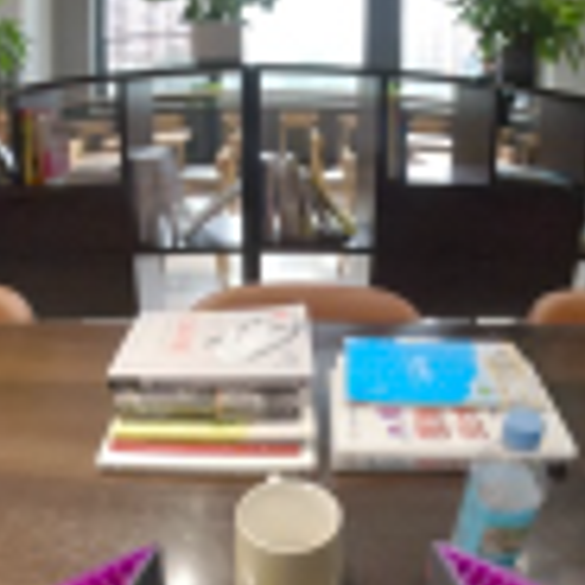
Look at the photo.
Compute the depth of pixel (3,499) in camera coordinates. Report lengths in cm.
about 51 centimeters
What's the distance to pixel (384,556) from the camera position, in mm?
about 463 millimeters
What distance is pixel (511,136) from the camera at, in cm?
about 524 centimeters
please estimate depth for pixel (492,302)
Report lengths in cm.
about 180 centimeters
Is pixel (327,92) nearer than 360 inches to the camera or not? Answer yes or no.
yes
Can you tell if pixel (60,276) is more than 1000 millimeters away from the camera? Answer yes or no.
yes
